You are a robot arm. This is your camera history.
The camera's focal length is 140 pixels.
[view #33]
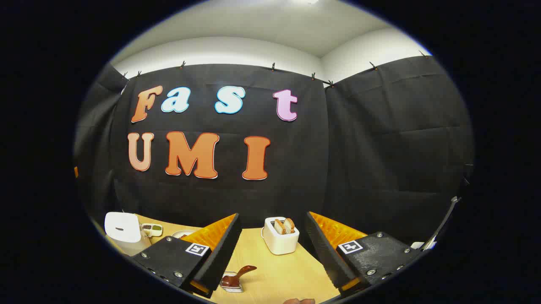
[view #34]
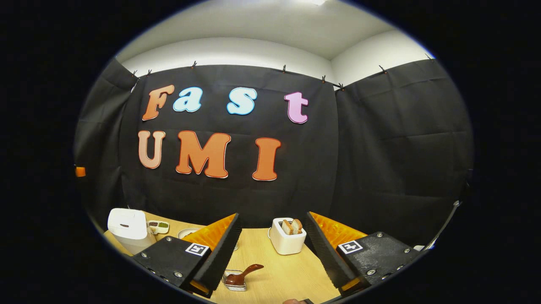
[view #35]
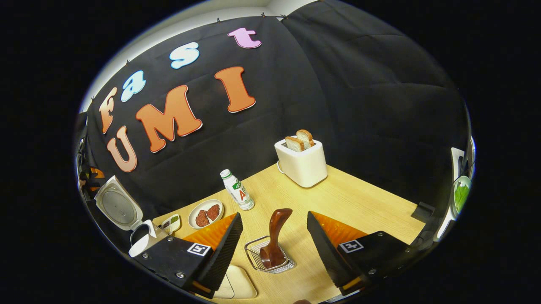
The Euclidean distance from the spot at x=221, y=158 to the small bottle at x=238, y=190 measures 0.348 m.
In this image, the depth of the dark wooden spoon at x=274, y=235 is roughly 0.184 m.
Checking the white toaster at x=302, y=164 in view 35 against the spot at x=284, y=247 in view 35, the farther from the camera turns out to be the white toaster at x=302, y=164 in view 35.
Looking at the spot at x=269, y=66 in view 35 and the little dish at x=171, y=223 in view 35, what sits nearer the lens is the little dish at x=171, y=223 in view 35.
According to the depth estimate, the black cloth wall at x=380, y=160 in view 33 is 0.615 m from the camera.
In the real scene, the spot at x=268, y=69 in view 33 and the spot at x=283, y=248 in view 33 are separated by 1.298 m, point to point.
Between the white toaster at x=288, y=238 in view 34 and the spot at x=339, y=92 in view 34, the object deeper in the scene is the spot at x=339, y=92 in view 34.
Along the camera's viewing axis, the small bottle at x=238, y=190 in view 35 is 0.427 m out.
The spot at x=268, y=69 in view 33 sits 0.876 m from the camera.
